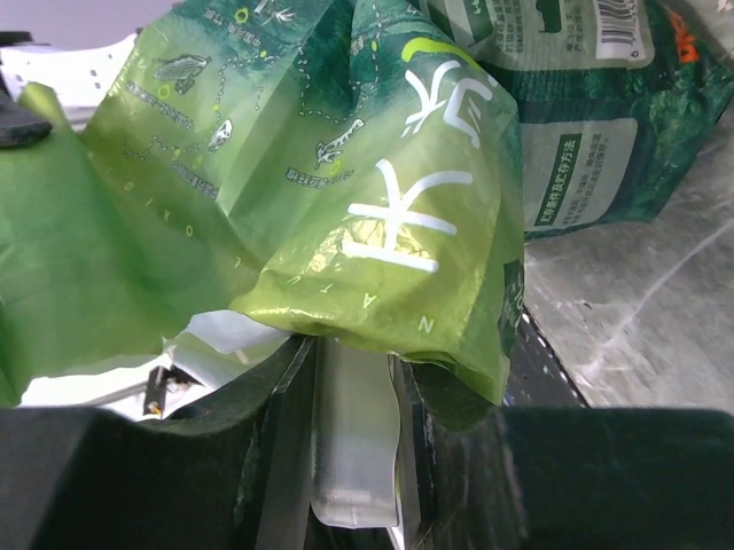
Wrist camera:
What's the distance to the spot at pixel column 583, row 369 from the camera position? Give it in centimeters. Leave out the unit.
23.9
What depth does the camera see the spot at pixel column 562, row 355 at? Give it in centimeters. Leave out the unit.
25.1
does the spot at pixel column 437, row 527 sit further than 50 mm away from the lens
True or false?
True
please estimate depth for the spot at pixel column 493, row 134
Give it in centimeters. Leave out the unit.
13.1
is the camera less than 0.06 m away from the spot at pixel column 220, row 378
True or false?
False
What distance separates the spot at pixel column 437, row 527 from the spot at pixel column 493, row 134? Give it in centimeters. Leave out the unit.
10.6
